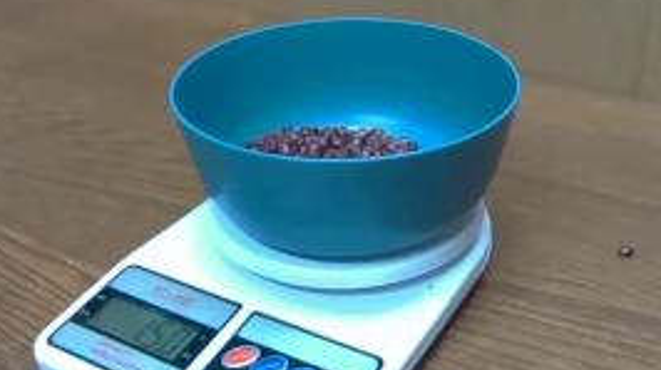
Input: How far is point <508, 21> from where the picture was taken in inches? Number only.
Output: 25.8
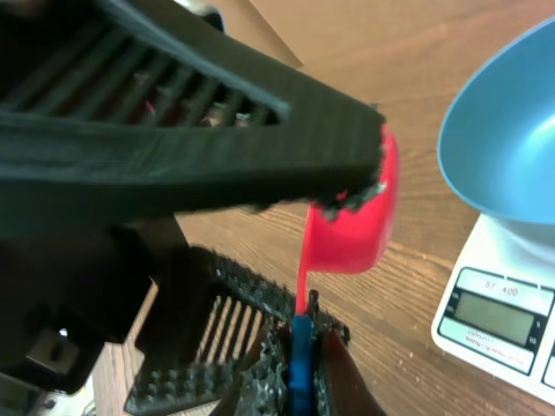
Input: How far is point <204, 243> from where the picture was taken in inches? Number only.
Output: 28.6
